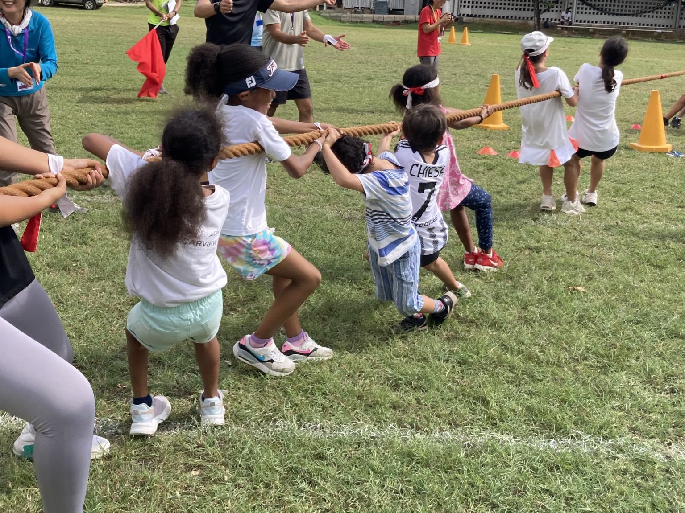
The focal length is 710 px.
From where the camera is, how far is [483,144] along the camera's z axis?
31.0 ft

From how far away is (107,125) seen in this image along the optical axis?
8.89m

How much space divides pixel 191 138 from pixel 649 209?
562 centimetres

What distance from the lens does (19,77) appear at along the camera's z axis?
5078 millimetres

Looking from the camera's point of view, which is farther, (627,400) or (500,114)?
(500,114)

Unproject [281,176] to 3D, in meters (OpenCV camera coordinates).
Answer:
(-0.65, -0.86, 7.51)

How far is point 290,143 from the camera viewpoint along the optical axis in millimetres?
3549

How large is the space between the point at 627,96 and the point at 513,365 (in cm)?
1208

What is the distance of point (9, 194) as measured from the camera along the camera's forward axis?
7.49 ft

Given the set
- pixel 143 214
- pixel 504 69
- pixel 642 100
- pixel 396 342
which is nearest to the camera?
pixel 143 214

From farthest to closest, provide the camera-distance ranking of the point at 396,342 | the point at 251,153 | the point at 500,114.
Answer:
the point at 500,114, the point at 396,342, the point at 251,153

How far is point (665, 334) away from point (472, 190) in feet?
5.19

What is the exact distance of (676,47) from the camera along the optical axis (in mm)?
29144

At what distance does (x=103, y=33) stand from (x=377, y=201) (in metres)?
19.4

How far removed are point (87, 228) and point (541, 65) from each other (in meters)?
4.19

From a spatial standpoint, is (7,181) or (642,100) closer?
(7,181)

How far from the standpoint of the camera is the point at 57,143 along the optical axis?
25.8 ft

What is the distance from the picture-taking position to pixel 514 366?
3.97 metres

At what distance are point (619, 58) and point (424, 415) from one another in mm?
4420

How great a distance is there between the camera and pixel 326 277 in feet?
16.6

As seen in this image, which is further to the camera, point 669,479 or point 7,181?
point 7,181

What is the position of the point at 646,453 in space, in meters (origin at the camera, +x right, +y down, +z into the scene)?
(1.37, 0.88, 3.30)

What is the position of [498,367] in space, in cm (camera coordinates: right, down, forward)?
(85, 60, 397)
